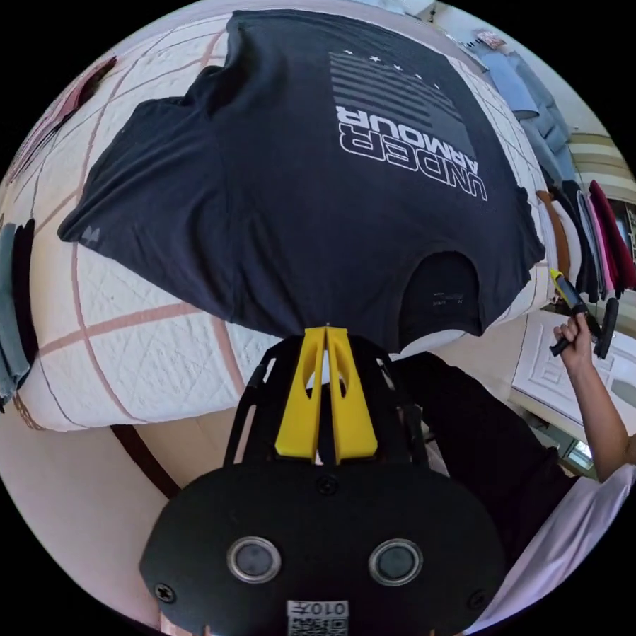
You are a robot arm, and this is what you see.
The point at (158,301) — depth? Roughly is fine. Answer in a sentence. It's 7 inches away.
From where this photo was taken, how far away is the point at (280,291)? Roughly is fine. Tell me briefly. Maybe 8 inches.
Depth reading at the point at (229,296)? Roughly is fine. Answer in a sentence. I'd estimate 7 inches.
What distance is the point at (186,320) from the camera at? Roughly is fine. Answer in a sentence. It's about 7 inches away.
